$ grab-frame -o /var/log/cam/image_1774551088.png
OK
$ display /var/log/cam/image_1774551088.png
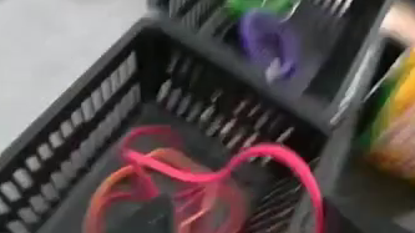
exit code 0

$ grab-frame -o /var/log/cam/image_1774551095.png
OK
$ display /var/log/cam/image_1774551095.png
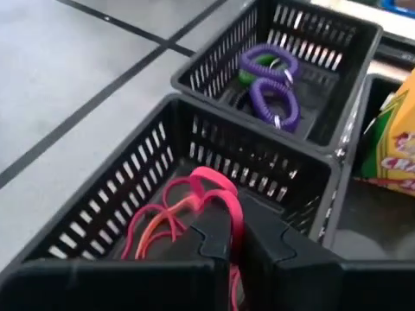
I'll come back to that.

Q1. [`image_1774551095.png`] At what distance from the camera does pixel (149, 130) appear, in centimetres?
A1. 17.0 centimeters.

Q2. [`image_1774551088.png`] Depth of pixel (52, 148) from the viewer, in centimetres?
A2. 17.9 centimeters.

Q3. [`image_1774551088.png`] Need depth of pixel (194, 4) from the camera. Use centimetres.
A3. 25.9 centimeters.

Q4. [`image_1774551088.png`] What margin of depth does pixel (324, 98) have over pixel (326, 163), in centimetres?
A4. 5.7 centimeters.

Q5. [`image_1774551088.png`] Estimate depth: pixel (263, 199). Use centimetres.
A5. 22.4 centimeters.

